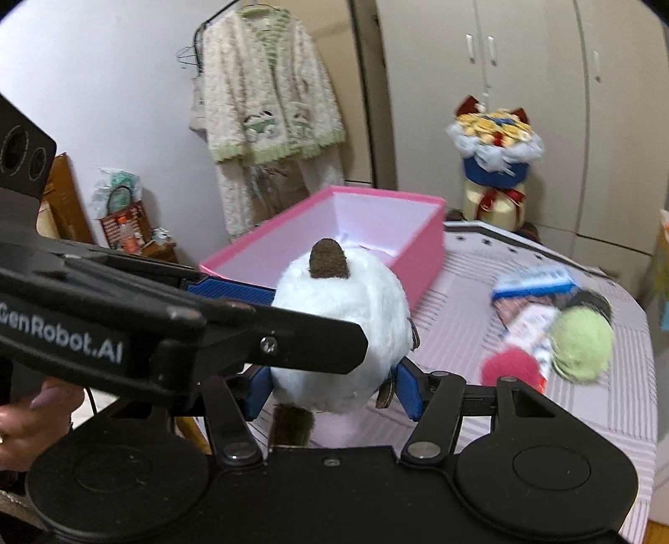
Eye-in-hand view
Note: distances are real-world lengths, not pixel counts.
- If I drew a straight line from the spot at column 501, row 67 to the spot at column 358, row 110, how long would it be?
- ~0.639 m
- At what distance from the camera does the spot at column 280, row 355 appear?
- ~0.091 m
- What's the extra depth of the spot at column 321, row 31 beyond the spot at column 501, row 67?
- ~0.318 m
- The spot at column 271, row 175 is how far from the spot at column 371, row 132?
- ~0.853 m
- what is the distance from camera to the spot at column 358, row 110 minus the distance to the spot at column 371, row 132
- ~0.289 m
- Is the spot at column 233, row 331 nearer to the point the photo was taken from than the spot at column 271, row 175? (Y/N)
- Y
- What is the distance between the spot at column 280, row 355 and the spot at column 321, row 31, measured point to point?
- ~1.458 m
